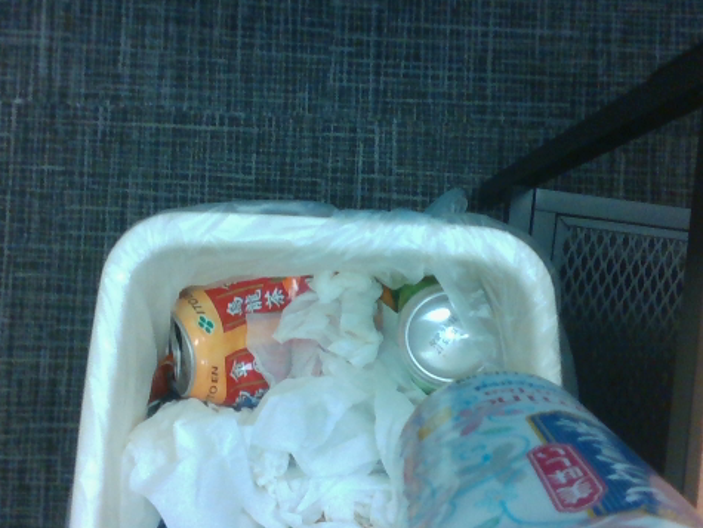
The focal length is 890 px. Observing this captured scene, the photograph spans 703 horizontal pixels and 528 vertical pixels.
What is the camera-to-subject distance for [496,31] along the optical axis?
745 mm

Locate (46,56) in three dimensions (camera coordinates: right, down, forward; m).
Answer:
(-0.242, -0.165, 0.709)

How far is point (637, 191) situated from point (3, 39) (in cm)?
53.6

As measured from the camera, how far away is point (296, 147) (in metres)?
0.729

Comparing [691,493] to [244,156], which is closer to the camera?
[691,493]

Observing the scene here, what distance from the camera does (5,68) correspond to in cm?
70.7

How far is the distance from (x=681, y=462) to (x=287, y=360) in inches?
8.92

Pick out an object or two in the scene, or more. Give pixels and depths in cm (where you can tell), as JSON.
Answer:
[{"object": "can", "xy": [557, 496]}, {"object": "trash bin", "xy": [126, 290], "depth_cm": 39.6}]

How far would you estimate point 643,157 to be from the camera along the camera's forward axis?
2.556ft

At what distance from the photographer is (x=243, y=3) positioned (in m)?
0.724

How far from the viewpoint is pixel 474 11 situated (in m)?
0.742

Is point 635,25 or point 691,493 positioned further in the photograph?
point 635,25

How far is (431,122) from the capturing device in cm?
74.0

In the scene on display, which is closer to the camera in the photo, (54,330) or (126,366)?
(126,366)

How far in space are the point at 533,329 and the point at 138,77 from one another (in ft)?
1.420

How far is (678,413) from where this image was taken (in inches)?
14.62

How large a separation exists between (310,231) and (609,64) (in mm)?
445

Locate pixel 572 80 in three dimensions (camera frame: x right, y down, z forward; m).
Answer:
(0.183, -0.153, 0.752)
